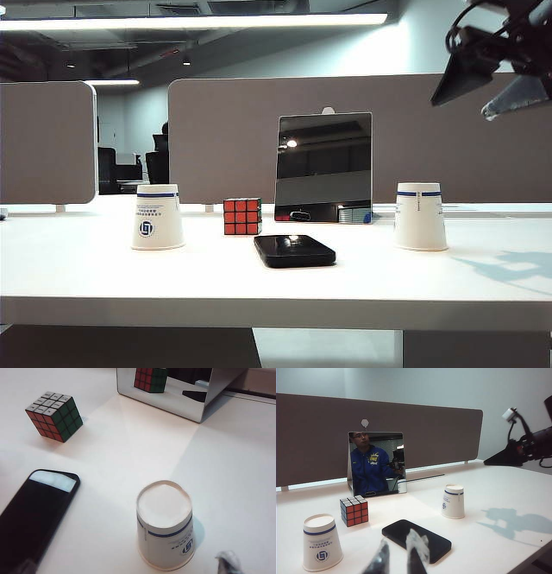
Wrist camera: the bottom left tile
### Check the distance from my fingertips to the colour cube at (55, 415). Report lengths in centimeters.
33.2

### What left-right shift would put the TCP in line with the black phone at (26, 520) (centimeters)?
left: 15.4

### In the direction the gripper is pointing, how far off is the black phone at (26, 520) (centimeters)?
15.9

